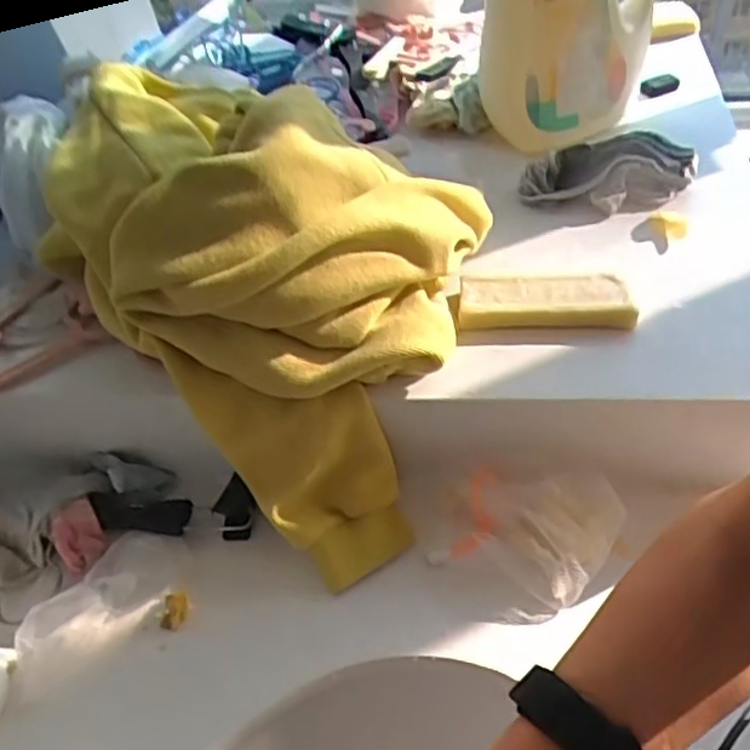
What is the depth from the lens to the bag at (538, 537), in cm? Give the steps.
Edge pixels: (428, 543), (616, 543)
Real size across the line of sight ≈ 13.3 cm
Apparent size = 616 − 428 = 188 px
Focal length ≈ 700 px
Depth = focal length × real size ÷ apparent size = 700 × 13.3 ÷ 188 = 49.5 cm
